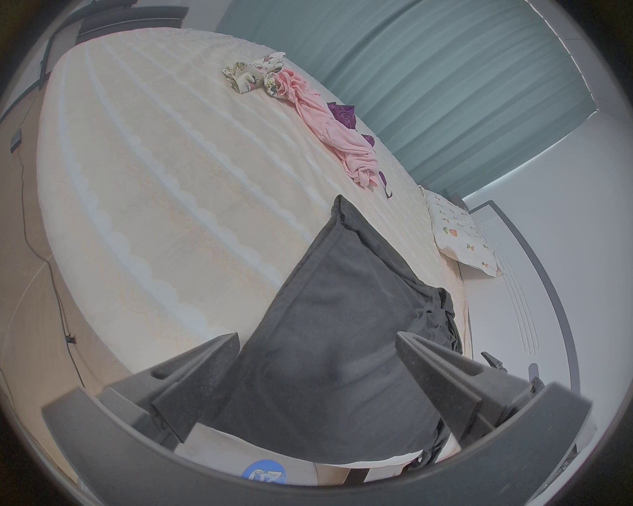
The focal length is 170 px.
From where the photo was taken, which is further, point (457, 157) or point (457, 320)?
point (457, 157)

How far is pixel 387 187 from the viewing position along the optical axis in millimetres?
543

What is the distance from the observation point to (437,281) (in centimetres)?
49.7

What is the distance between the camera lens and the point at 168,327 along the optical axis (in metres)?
0.097

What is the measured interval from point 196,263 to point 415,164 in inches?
68.52

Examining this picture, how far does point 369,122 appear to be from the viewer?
1.212 meters

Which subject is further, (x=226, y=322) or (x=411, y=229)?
(x=411, y=229)

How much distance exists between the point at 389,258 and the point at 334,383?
240 mm

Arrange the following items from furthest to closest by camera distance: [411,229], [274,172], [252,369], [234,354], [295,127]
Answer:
[411,229] → [295,127] → [274,172] → [252,369] → [234,354]

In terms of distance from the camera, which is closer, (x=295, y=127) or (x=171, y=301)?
(x=171, y=301)

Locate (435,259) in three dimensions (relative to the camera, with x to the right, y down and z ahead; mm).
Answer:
(465, 25, 579)

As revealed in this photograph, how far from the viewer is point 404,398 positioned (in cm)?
19.9

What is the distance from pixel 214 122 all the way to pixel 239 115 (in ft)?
0.209

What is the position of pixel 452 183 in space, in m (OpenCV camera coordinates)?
(1.278, -0.654, 1.262)

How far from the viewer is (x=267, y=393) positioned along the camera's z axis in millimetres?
115

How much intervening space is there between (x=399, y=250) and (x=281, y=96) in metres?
0.503

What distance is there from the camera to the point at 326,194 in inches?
11.22

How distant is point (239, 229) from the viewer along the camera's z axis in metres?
0.167

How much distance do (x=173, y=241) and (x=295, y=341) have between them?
14.3cm

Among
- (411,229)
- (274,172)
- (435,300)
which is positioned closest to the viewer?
(274,172)

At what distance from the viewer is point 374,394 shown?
0.569ft

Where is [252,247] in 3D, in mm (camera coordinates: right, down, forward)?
(-65, -6, 169)

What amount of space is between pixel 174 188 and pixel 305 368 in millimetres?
220
